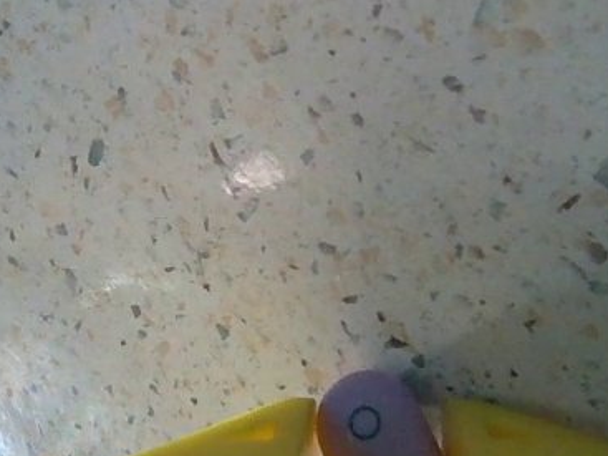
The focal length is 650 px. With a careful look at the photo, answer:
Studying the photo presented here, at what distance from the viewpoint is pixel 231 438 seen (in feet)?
0.26

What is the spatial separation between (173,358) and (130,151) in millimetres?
38

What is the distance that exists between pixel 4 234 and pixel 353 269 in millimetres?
81

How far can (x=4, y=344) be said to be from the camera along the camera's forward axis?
0.15 meters

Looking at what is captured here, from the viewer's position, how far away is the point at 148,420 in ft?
0.43

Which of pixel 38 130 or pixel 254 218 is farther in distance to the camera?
pixel 38 130

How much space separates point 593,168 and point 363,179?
31 mm

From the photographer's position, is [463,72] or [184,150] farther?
[184,150]

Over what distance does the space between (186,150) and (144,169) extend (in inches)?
0.41

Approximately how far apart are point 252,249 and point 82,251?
40 mm

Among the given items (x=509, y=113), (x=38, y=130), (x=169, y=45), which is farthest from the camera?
(x=38, y=130)

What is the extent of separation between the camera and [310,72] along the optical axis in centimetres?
8.9

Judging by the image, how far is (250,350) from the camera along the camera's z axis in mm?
110

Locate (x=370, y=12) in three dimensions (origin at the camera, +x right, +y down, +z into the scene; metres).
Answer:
(0.009, -0.028, 0.082)

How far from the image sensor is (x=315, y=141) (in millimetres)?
92

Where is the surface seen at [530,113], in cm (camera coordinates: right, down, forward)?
(2.7, -1.4, 7.5)

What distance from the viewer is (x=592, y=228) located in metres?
0.07

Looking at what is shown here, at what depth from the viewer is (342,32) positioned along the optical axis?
0.278ft

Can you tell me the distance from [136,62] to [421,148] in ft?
0.17

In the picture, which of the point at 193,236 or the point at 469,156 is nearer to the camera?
the point at 469,156

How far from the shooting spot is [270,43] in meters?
0.09

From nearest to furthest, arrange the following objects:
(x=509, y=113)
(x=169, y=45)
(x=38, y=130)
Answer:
1. (x=509, y=113)
2. (x=169, y=45)
3. (x=38, y=130)

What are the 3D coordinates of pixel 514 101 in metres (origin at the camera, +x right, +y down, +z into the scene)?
(0.025, -0.015, 0.075)
